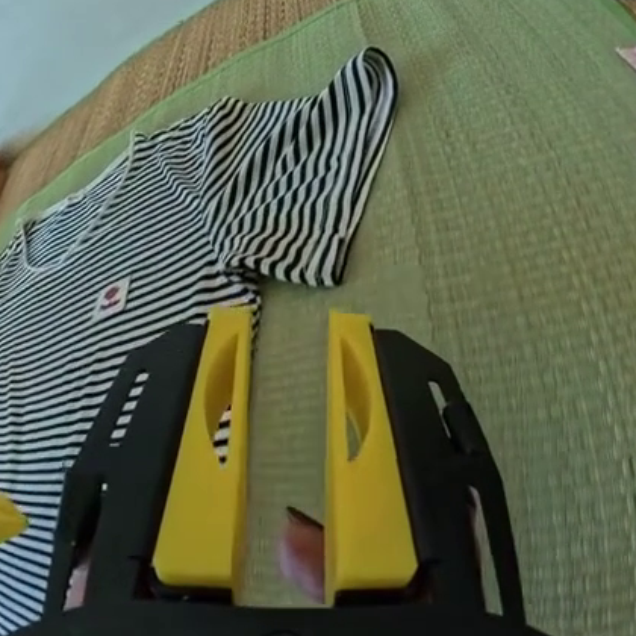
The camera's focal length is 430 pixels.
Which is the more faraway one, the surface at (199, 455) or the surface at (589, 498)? the surface at (589, 498)
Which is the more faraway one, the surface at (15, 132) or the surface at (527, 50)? the surface at (15, 132)
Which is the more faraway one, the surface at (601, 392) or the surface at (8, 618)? the surface at (8, 618)
